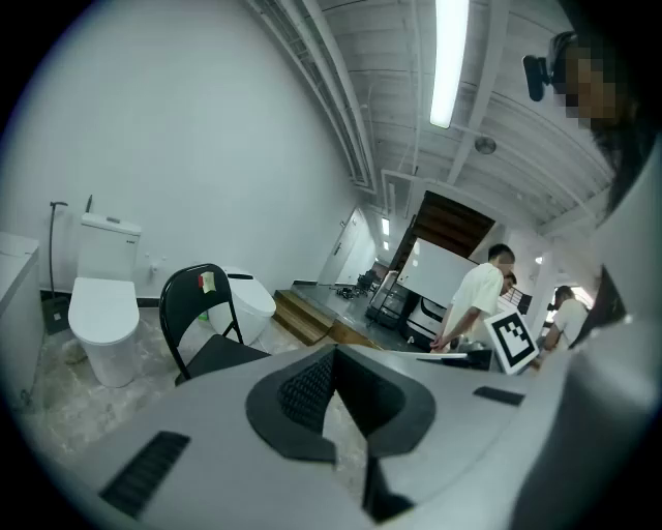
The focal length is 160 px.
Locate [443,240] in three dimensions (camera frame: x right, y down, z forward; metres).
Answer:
(2.207, -0.529, 2.787)

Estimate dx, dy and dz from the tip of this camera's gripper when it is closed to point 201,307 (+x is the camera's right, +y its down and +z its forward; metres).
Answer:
(-0.535, 0.110, 0.389)

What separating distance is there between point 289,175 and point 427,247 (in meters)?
2.473

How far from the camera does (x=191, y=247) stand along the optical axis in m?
1.098

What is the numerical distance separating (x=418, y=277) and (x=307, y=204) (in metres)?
2.159

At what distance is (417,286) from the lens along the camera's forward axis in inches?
96.91

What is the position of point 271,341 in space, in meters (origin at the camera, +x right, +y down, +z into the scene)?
(-0.669, 0.794, 1.511)

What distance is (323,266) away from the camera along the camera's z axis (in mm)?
3579

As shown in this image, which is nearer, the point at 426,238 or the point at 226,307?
the point at 226,307

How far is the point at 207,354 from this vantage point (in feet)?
1.805

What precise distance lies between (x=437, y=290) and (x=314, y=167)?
8.892ft

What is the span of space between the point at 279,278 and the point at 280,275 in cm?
5.5

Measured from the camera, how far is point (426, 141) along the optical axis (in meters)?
1.543

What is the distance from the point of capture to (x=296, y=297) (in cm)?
255.8

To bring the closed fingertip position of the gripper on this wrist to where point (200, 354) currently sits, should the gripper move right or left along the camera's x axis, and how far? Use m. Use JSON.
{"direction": "left", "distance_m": 0.618}

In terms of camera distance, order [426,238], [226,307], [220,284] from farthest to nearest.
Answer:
[426,238]
[226,307]
[220,284]

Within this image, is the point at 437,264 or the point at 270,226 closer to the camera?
the point at 270,226

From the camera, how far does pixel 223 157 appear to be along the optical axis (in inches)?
39.18

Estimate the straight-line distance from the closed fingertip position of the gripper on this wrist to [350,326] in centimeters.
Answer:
225.2

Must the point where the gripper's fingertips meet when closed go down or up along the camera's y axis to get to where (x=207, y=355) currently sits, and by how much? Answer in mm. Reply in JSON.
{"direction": "down", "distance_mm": 358}

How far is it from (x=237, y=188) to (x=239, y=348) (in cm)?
134.9

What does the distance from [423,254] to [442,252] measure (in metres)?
0.347

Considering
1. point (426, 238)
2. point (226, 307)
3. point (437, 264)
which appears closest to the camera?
point (226, 307)

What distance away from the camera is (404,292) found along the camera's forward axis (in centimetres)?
294.6

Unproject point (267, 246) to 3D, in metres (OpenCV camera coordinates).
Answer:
(-0.861, -0.255, 1.914)

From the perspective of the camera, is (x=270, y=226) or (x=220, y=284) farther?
(x=270, y=226)

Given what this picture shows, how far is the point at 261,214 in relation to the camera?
161.9 centimetres
